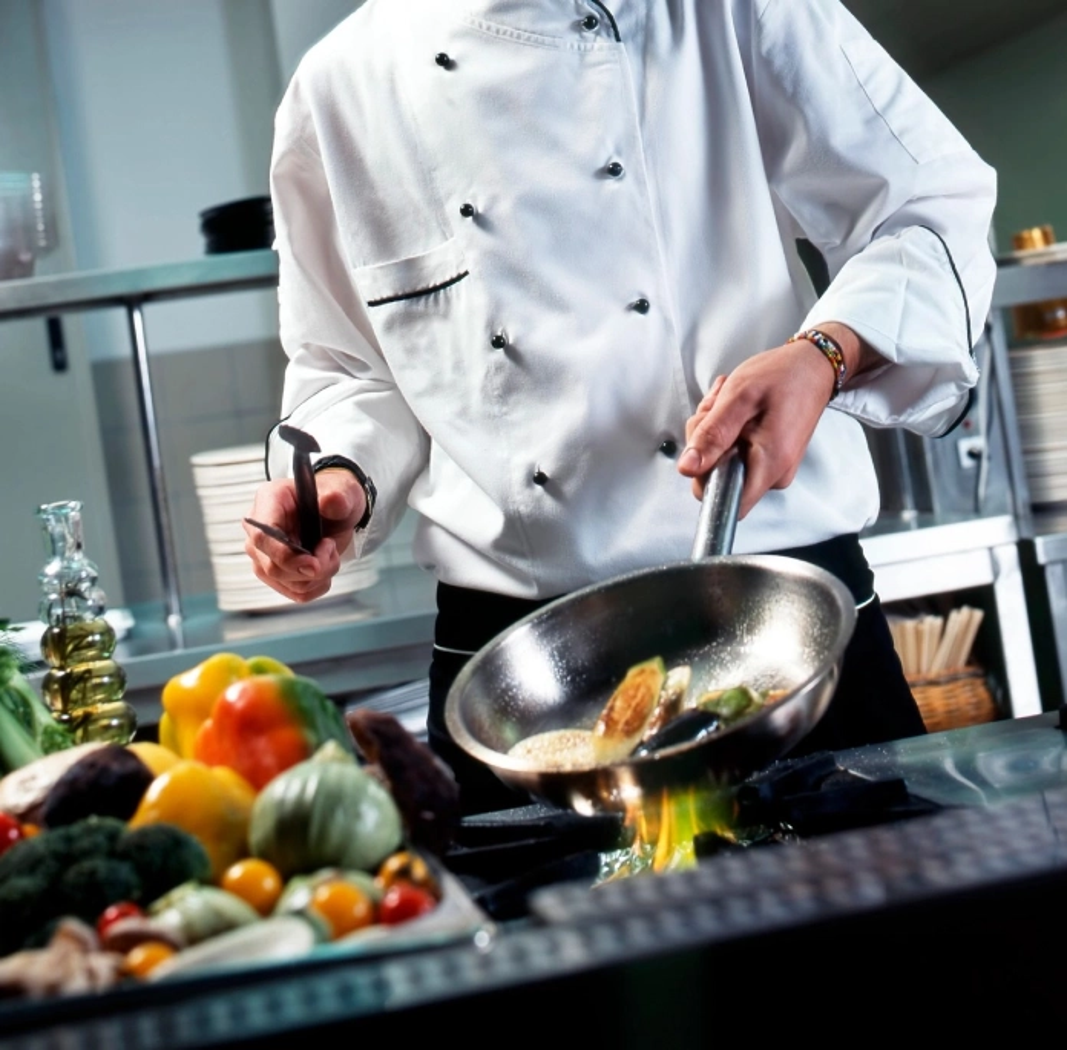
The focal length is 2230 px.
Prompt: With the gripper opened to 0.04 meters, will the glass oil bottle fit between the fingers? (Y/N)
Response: N

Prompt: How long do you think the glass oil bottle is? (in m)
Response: 0.20

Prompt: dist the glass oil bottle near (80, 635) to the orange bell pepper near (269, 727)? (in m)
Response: 0.48

